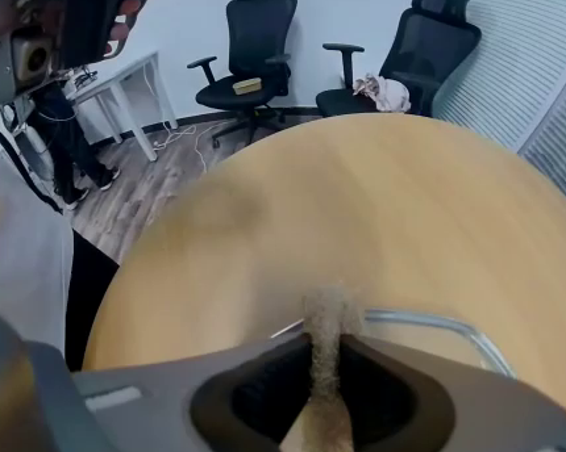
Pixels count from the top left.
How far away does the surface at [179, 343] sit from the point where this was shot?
13.8 centimetres
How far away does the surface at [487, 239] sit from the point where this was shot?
15.6 centimetres
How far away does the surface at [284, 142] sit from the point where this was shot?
26.9 centimetres
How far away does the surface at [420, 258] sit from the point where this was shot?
15.6 centimetres
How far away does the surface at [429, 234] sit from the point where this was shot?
16.9 centimetres
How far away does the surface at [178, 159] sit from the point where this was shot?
152.3 centimetres
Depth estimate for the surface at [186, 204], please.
21.7 centimetres
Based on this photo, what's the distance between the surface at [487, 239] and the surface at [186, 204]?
35.1 centimetres
